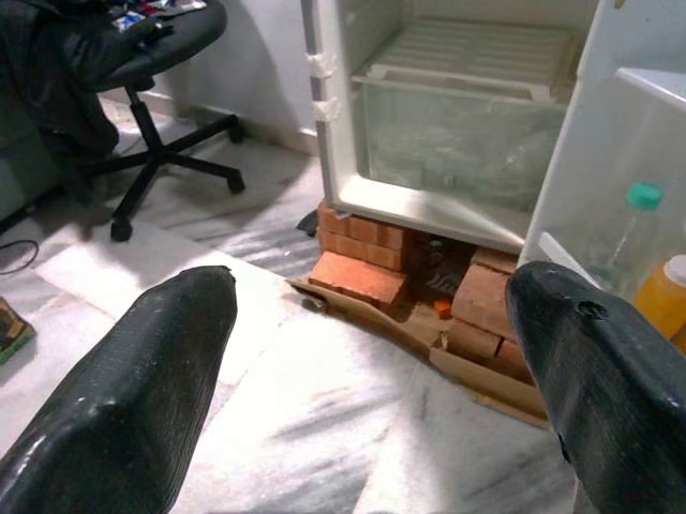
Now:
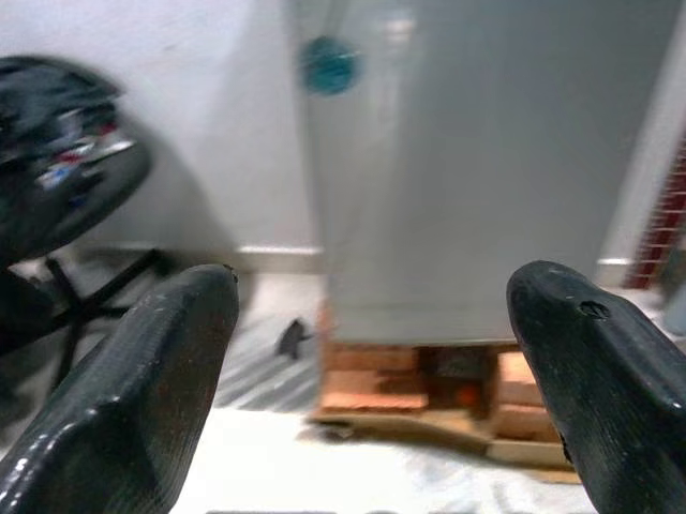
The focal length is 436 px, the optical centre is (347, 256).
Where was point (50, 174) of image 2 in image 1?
[128, 20]
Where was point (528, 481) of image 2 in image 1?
[458, 394]
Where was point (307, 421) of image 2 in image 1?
[293, 285]
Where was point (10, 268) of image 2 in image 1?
[90, 96]
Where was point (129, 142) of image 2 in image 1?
[207, 3]
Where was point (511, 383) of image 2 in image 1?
[465, 302]
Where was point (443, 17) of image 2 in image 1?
out of view
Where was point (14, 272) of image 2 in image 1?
[93, 101]
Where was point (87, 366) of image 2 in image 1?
on the gripper
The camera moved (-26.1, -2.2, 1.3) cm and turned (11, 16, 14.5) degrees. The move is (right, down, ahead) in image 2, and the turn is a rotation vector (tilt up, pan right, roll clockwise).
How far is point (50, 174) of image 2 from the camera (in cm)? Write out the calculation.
Match in image 1: (128, 20)
Lens distortion: small
Without the rotation = (128, 20) rotated by (-11, -16, -14.5) degrees = (-81, 165)
Shift in x = -81 - 50 = -131 px
Pixels from centre = -81 - 347 = -428 px
Depth = (focal length · move right - pixels from centre · move ahead) / shift = (436 · (-26.1) - (-428) · 1.3) / (-131) = (-11379.6 - (-556.4)) / (-131) = -10823.2 / (-131) = 82.6 cm
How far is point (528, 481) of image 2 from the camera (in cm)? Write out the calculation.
Match in image 1: (458, 394)
Lens distortion: small
Without the rotation = (458, 394) rotated by (-11, -16, -14.5) degrees = (381, 465)
Shift in x = 381 - 528 = -147 px
Pixels from centre = 381 - 347 = 34 px
Depth = (focal length · move right - pixels from centre · move ahead) / shift = (436 · (-26.1) - 34 · 1.3) / (-147) = (-11379.6 - 44.2) / (-147) = -11423.8 / (-147) = 77.7 cm
